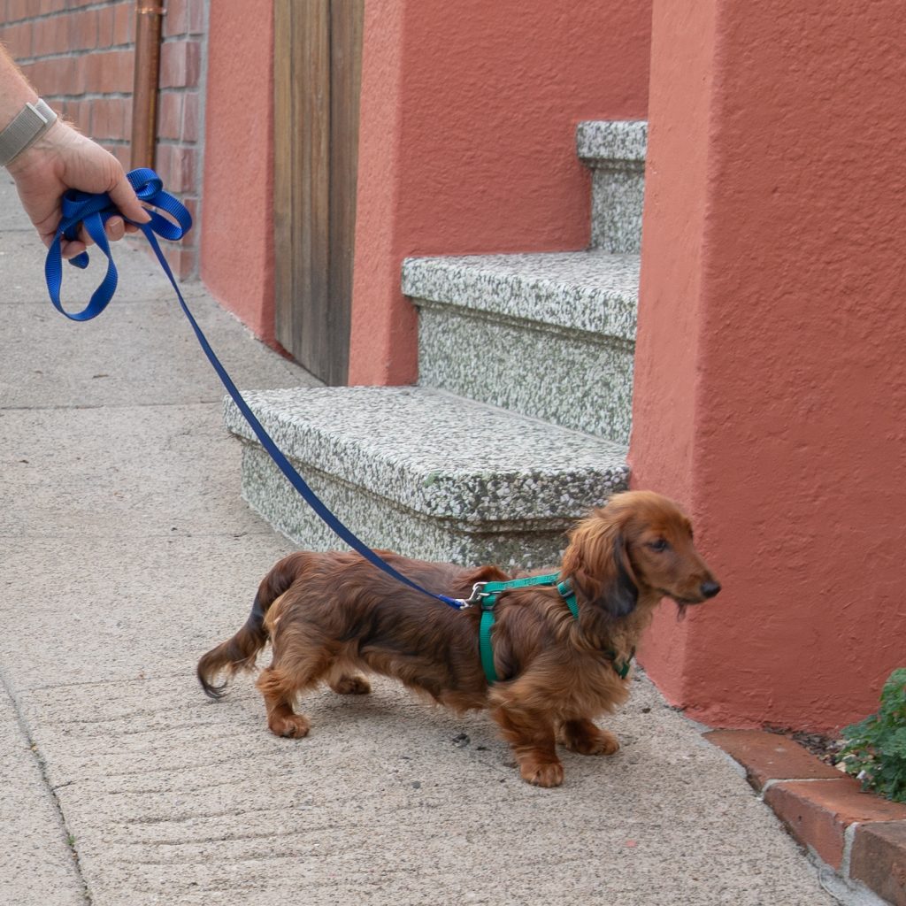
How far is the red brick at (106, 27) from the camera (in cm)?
803.9
